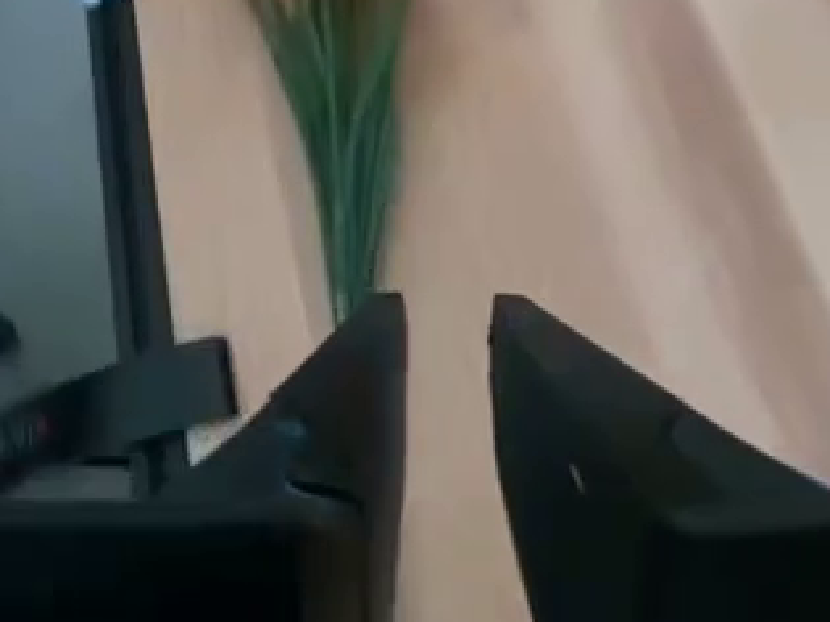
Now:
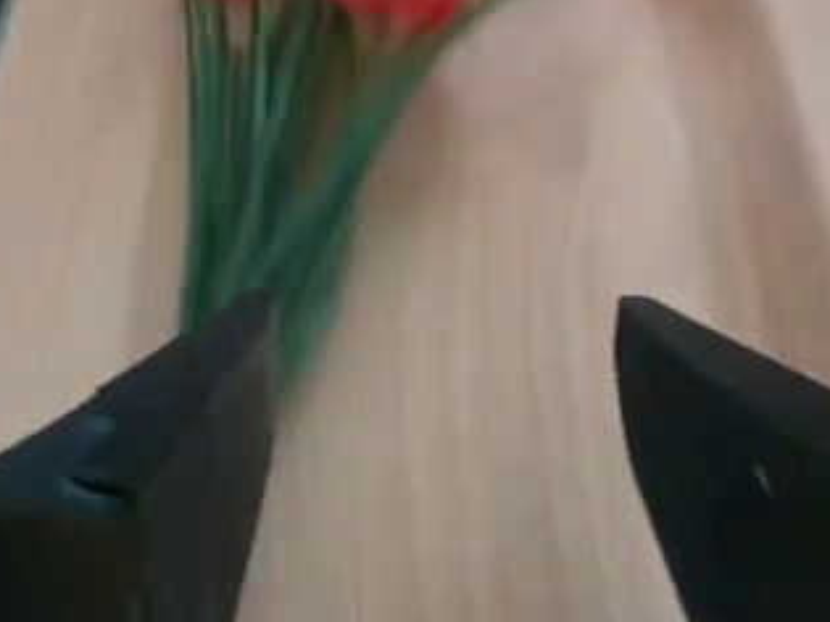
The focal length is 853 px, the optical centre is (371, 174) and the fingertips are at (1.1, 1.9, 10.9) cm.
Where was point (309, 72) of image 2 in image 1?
[339, 20]
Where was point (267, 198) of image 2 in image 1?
[340, 118]
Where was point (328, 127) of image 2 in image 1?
[361, 48]
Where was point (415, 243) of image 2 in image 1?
[438, 114]
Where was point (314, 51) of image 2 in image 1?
[339, 7]
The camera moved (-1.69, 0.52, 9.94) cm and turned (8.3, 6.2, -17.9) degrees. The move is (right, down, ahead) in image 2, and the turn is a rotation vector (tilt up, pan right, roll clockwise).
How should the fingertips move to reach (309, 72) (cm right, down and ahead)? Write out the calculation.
Match in image 1: (339, 20)
Lens distortion: small
With the camera's turn undone = (339, 20) rotated by (-8.3, -6.2, 17.9) degrees = (278, 126)
Parallax in y = 126 - 72 = 54 px
Pixels from centre = 126 - 174 = -48 px
Depth = (focal length × move down - pixels from centre × move ahead) / parallax = (853 × 0.52 - (-48) × 9.94) / 54 = (443.56 - (-477.12)) / 54 = 920.68 / 54 = 17.0 cm
Right of the camera = (x - centre x) × depth / focal length = (309 - 371) × 17.0 / 853 = -1.2 cm
Down from the camera = (y - centre y) × depth / focal length = (72 - 174) × 17.0 / 853 = -2.0 cm
Offset = (right, down, depth) - fingertips = (-1.2, -2.0, 17.0) - (1.1, 1.9, 10.9) = (-2.3, -3.9, 6.1) cm
If I closed now, would that point be between the fingertips? no
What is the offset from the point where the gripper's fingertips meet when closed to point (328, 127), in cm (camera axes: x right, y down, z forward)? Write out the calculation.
Match in image 1: (361, 48)
Lens distortion: small
With the camera's turn undone = (361, 48) rotated by (-8.3, -6.2, 17.9) degrees = (290, 159)
Parallax in x = 290 - 328 = -38 px
Pixels from centre = 290 - 371 = -81 px
Depth = (focal length × move right - pixels from centre × move ahead) / parallax = (853 × (-1.69) - (-81) × 9.94) / (-38) = (-1441.57 - (-805.14)) / (-38) = -636.43 / (-38) = 16.7 cm
Right of the camera = (x - centre x) × depth / focal length = (328 - 371) × 16.7 / 853 = -0.8 cm
Down from the camera = (y - centre y) × depth / focal length = (127 - 174) × 16.7 / 853 = -0.9 cm
Offset = (right, down, depth) - fingertips = (-0.8, -0.9, 16.7) - (1.1, 1.9, 10.9) = (-1.9, -2.8, 5.8) cm
If I closed now, would that point be between the fingertips? no
